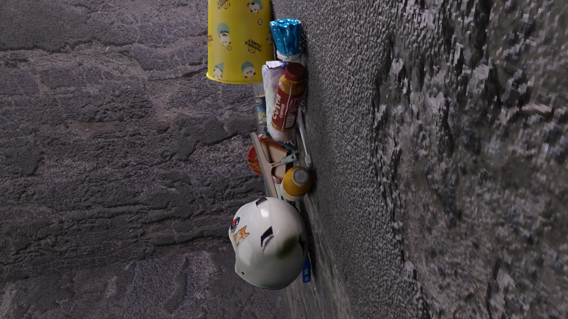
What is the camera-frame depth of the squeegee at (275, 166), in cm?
121.2
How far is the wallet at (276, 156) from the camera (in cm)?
130.9
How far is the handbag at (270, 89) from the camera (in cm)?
104.3
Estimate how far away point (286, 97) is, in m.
0.848
